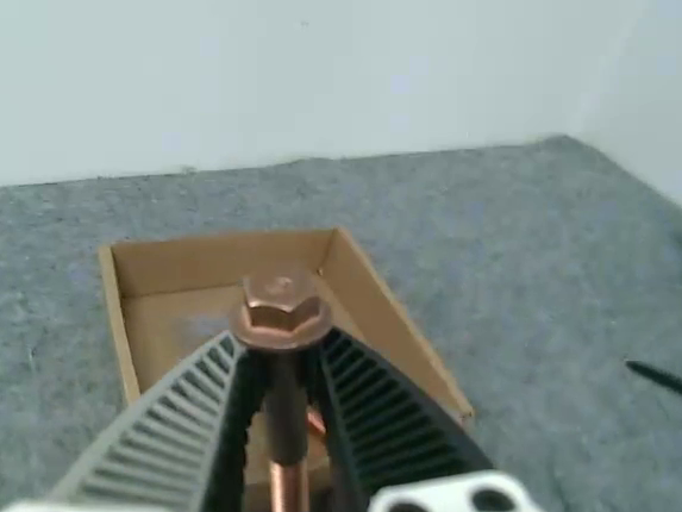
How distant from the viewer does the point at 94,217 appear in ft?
1.242

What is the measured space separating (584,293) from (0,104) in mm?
442

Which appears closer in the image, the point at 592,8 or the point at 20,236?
the point at 20,236

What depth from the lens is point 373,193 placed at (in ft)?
1.624

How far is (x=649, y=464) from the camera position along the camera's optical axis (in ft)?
0.957

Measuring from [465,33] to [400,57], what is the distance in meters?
0.074

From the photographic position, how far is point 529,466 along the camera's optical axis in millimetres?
276

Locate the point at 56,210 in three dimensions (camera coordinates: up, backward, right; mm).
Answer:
(32, -376, -200)

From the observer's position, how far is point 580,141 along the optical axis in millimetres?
714

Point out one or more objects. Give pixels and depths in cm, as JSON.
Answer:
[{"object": "bolt", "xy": [277, 316], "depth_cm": 10.5}]

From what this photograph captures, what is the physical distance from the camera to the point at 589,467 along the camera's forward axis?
0.925ft

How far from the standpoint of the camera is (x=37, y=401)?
251mm

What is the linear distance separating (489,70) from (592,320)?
29.4 centimetres

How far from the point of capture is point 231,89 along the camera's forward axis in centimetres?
43.1

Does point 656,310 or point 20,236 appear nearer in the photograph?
point 20,236

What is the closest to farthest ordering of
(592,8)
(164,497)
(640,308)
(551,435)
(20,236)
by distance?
(164,497), (551,435), (20,236), (640,308), (592,8)

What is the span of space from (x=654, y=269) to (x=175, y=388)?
49.0 cm

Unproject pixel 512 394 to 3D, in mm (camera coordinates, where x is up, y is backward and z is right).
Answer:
(-81, -316, 100)
